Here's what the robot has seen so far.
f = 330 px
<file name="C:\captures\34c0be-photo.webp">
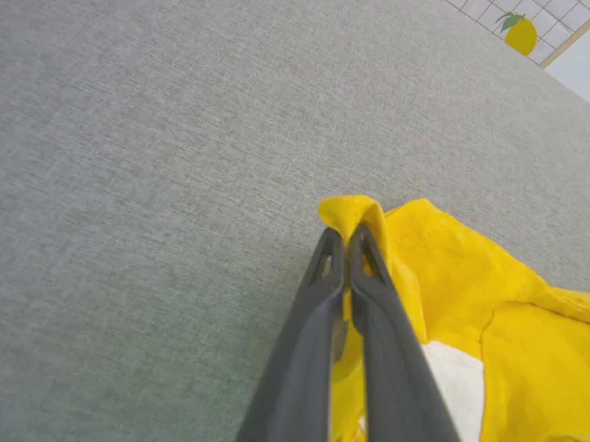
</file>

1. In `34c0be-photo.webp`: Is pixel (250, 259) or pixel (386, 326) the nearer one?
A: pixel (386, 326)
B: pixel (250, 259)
A
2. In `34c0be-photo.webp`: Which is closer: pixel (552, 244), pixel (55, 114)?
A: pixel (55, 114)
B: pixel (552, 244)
A
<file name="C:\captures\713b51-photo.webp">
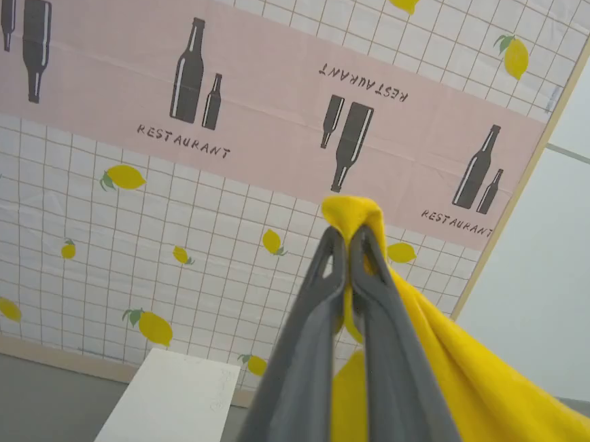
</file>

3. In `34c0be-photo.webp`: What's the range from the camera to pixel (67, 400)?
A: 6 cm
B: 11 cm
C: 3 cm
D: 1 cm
B
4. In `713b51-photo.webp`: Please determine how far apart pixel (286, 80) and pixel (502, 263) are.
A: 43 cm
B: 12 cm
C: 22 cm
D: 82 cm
D
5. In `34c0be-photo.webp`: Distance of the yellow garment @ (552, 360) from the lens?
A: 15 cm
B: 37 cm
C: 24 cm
A
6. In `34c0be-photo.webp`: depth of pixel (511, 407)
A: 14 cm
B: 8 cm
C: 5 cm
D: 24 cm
A
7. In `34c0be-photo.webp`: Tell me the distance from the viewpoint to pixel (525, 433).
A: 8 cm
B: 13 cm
B
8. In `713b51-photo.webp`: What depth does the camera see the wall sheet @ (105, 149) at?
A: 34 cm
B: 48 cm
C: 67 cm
C
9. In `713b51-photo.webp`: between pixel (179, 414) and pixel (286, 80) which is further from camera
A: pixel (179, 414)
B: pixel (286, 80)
A
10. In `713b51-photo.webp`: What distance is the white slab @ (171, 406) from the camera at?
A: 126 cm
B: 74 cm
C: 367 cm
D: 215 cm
B
